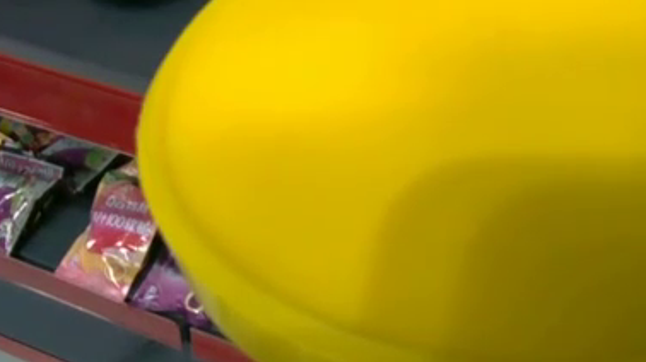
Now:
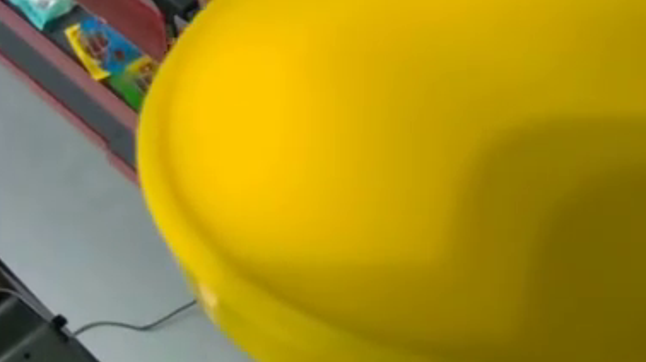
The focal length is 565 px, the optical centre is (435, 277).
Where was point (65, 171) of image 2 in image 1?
out of view
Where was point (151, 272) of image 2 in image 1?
out of view
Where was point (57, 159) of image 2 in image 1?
out of view
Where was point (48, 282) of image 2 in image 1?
out of view
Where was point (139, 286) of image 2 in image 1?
out of view
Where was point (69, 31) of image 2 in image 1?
out of view
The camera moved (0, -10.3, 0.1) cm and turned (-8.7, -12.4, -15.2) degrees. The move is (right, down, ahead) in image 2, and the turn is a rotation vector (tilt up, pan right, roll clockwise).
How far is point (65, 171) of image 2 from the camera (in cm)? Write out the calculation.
Match in image 1: out of view, so can't triangulate
Depth ≈ 143.6 cm
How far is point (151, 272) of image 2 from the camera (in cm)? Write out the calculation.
Match in image 1: out of view, so can't triangulate
Depth ≈ 132.1 cm
